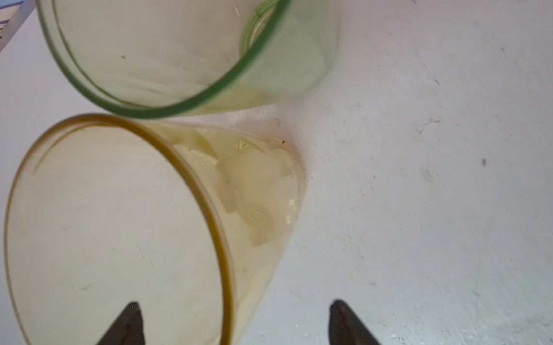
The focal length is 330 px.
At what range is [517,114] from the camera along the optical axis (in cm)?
17.7

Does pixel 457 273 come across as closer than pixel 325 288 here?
Yes

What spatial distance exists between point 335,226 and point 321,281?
1.35 inches

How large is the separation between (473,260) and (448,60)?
0.098 meters

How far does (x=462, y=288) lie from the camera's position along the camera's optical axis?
0.196 m

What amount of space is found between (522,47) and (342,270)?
143mm

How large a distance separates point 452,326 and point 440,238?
0.044 meters

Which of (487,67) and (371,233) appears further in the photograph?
(371,233)

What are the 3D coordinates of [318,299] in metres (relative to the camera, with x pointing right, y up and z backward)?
(0.023, -0.073, -0.220)

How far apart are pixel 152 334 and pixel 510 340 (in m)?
0.177

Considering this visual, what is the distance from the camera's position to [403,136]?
19.3 cm

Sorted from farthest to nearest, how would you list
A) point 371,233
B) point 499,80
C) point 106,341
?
1. point 371,233
2. point 499,80
3. point 106,341

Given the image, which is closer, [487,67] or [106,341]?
[106,341]

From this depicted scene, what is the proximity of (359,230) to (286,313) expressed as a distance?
0.072m

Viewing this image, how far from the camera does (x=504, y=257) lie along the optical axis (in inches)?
7.43

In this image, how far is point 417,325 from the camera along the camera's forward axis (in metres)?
0.205

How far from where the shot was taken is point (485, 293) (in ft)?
0.635

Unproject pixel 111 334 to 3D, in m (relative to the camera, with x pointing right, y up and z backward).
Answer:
(-0.041, -0.037, -0.079)

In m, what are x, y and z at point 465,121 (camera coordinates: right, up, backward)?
(0.096, 0.026, -0.184)

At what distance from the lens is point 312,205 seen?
0.213 m

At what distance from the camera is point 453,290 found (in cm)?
19.7

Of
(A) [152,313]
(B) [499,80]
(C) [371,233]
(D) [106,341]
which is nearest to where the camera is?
(D) [106,341]

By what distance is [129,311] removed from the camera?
8.9 cm
